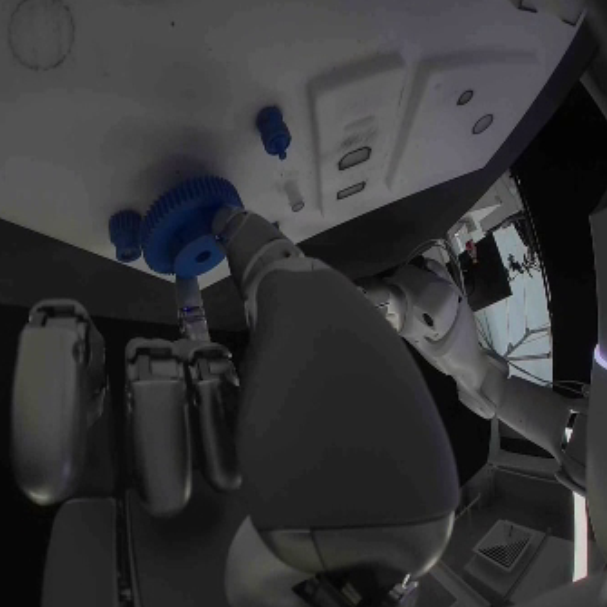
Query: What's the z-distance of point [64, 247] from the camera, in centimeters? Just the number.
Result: 10.5
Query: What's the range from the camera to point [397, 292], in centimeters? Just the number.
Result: 34.2
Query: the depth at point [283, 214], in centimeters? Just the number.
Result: 20.7
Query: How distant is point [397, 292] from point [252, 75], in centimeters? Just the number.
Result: 30.6
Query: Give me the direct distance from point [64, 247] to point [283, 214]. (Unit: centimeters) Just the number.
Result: 17.4
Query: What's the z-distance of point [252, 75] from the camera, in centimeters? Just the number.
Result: 8.6
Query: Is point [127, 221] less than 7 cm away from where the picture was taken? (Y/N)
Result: N
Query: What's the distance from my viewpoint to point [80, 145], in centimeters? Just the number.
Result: 6.6
